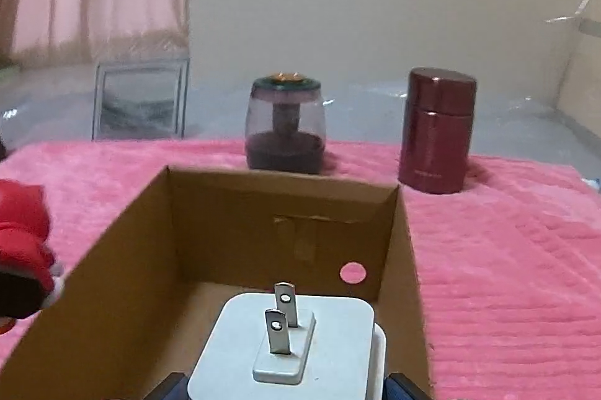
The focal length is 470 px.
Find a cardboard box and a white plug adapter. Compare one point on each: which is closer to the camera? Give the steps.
Cardboard box: at (200, 238), depth ≈ 44.8 cm
White plug adapter: at (286, 383), depth ≈ 12.2 cm
Comparison: 12.2 < 44.8
Closer to the camera: white plug adapter
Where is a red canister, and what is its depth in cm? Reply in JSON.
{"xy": [441, 95], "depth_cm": 63.7}
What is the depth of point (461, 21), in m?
1.22
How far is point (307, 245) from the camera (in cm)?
43.4
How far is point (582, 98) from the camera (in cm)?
115.1
